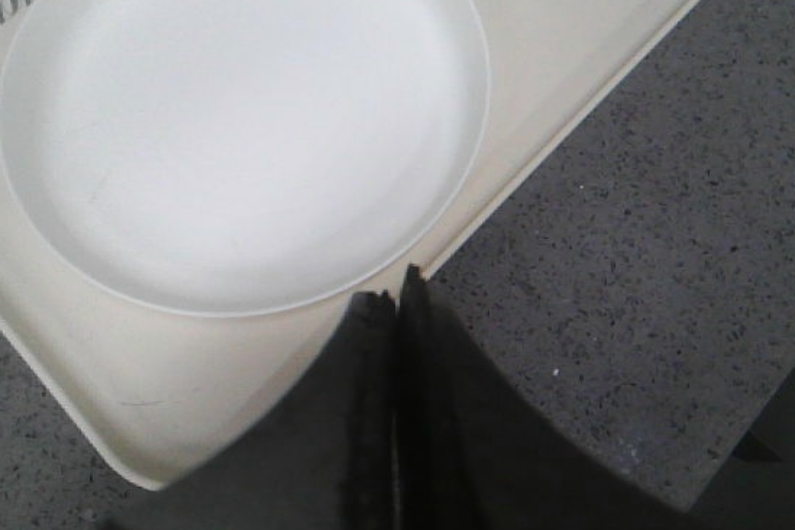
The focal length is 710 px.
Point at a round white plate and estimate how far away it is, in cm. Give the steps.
Pixel: (246, 87)
Endpoints: (0, 100), (487, 100)
Apparent span = 487 − 0 = 487 px
Physical span ≈ 18.0 cm
Depth = focal length × physical span ÷ apparent span = 710 × 18.0 ÷ 487 = 26.2 cm
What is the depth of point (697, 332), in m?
0.249
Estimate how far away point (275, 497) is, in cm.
6.2
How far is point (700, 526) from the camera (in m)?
0.061
